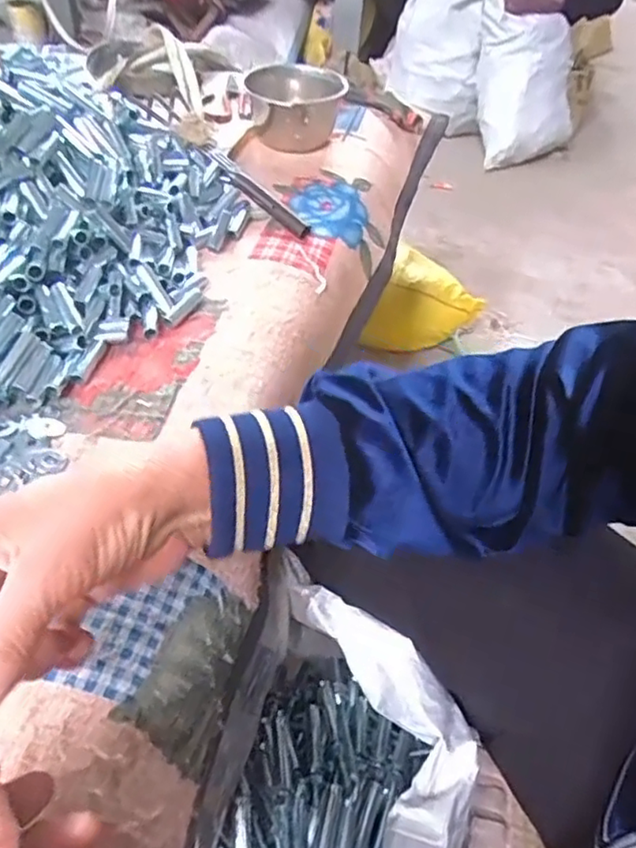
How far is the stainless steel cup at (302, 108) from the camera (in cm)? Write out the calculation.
Edges: (243, 85), (348, 85)
Real size ≈ 12.6 cm
Size in the image = 348 − 243 = 105 px
Focal length ≈ 630 px
Distance = focal length × real size / size in the image = 630 × 12.6 / 105 = 75.6 cm
